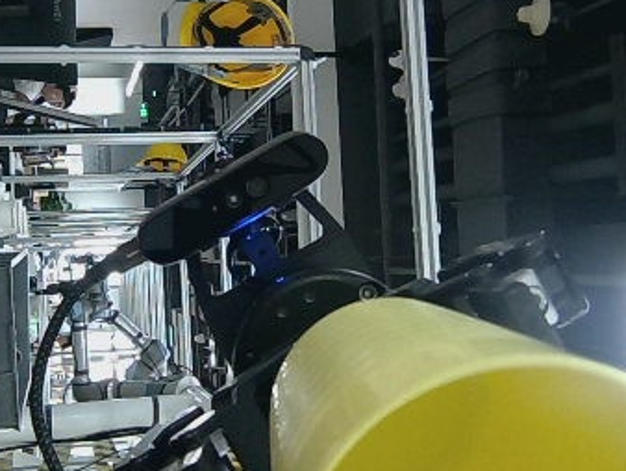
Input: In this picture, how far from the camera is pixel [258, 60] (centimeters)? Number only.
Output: 186.2
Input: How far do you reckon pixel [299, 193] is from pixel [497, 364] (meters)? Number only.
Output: 0.224
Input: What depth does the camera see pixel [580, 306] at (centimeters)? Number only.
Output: 26.3
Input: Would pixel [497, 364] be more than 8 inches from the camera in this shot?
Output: no
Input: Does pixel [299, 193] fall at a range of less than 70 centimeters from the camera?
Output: yes
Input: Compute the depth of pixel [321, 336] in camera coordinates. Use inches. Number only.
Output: 7.8
